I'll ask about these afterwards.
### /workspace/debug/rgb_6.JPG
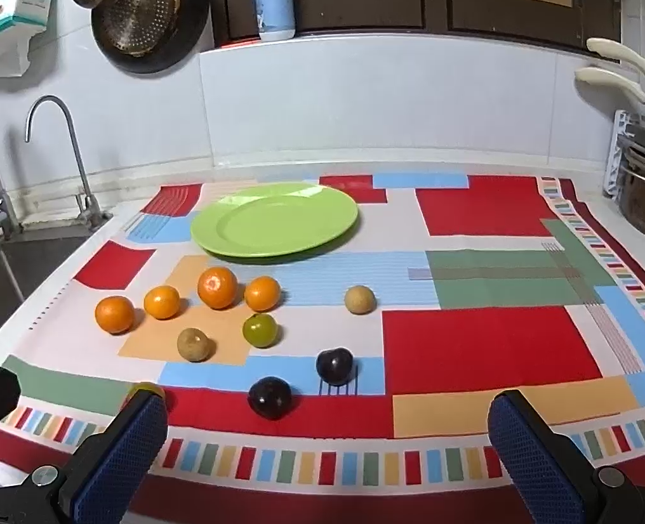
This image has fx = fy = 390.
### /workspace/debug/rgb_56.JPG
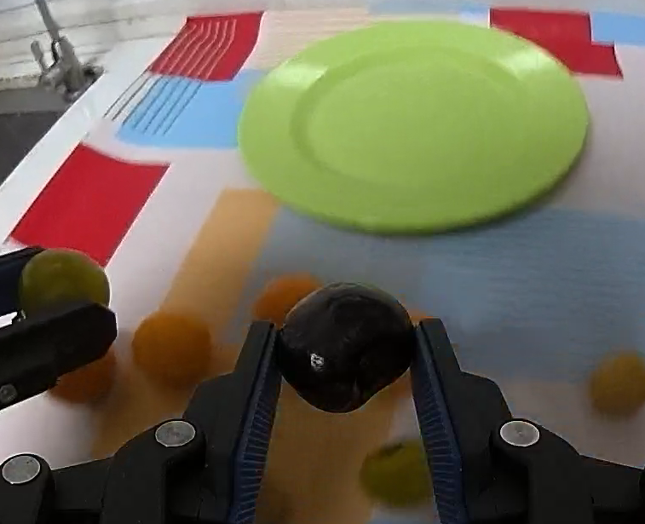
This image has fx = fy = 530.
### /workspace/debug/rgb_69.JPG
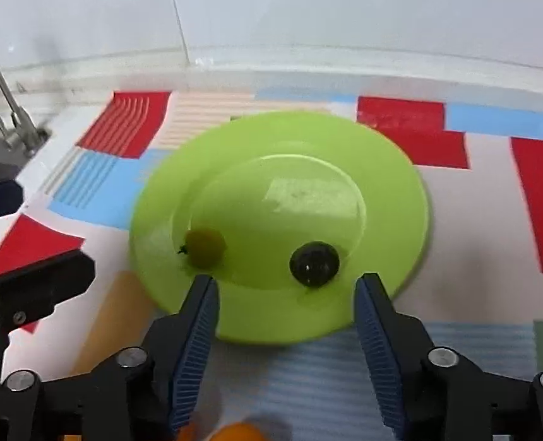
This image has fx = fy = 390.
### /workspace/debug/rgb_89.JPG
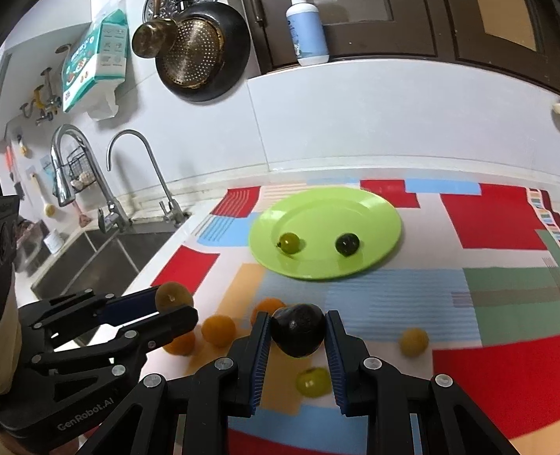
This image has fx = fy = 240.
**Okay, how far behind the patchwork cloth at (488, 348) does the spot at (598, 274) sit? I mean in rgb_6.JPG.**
7.3 centimeters.

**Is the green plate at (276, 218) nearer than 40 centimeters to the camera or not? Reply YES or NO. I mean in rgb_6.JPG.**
NO.

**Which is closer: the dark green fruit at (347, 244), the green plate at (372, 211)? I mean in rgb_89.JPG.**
The dark green fruit.

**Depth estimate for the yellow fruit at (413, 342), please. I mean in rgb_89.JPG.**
16.1 centimeters.

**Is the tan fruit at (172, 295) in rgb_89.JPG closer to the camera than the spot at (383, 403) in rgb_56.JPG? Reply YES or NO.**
YES.

